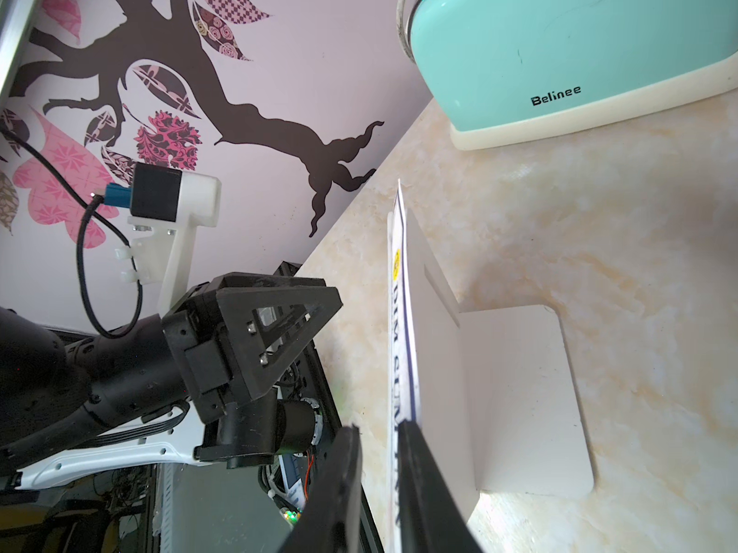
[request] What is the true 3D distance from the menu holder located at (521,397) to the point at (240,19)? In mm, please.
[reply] 535 mm
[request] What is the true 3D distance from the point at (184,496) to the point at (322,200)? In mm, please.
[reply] 606 mm
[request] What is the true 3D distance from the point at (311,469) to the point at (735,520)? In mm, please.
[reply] 395 mm
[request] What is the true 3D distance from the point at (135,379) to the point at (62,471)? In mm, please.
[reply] 261 mm
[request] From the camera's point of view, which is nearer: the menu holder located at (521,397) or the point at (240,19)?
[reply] The menu holder located at (521,397)
